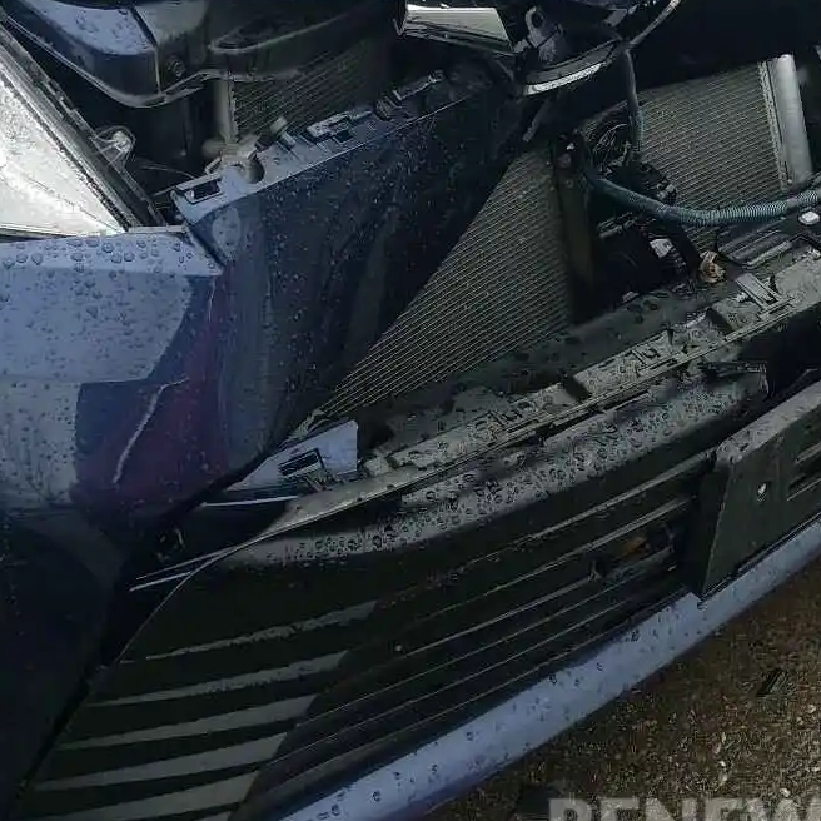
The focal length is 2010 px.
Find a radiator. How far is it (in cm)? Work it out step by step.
Position in the image: (532, 252)
Edge pixels: (312, 421), (796, 84)
Span in pixels = sqrt((796 - 312)^2 + (421 - 84)^2) = 590 px
Actual span: about 53.7 cm
Depth = focal length * actual span / span in pixels = 2010 * 53.7 / 590 = 182.9 cm
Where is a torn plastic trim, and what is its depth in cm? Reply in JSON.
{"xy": [774, 290], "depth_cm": 167.9}
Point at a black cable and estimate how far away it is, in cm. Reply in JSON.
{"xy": [820, 192], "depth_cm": 179.5}
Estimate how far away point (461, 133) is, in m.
1.490
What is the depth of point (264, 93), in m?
1.476
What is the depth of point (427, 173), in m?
1.473
